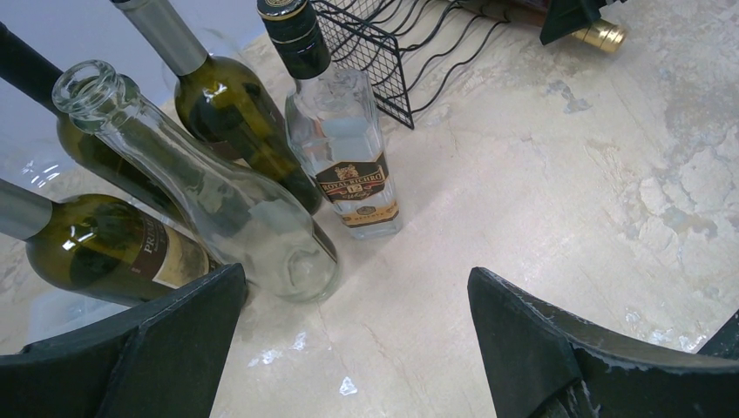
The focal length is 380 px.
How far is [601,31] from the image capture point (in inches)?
17.45

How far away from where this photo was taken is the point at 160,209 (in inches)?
15.08

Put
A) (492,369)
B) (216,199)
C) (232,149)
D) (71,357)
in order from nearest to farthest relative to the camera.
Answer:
(71,357)
(492,369)
(216,199)
(232,149)

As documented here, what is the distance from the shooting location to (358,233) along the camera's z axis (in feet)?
1.376

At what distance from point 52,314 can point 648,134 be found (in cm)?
71.1

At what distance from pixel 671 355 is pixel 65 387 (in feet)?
0.341

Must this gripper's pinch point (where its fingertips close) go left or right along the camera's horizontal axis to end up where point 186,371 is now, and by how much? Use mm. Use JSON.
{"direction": "left", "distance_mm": 44}

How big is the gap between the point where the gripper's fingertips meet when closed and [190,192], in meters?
0.139

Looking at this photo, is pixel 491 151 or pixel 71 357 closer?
pixel 71 357

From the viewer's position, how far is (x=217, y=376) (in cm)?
12.3

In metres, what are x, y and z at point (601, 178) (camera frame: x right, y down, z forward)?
(0.253, -0.036, 0.415)

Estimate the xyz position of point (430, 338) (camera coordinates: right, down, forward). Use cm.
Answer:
(5.7, 12.9, 37.7)

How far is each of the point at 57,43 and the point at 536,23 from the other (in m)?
0.623

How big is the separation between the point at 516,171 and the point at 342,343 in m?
0.275

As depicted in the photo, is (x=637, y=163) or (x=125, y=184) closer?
(x=125, y=184)

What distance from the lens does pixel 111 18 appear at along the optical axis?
1.633 ft

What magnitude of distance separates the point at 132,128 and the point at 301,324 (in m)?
0.281

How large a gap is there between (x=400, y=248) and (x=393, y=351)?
0.359ft

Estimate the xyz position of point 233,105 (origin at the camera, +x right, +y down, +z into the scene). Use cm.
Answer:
(-11.3, -8.4, 29.9)

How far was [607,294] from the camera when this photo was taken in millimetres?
364

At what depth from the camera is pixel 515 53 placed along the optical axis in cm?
51.1

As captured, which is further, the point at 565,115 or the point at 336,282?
the point at 565,115

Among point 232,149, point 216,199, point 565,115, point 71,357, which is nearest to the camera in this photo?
point 71,357

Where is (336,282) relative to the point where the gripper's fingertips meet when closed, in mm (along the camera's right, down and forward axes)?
(-35, 56, 271)

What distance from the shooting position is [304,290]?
0.367 meters

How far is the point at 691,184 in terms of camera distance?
1.291ft

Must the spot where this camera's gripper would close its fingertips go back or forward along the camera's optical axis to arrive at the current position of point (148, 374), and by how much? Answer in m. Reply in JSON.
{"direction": "back", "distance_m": 0.064}
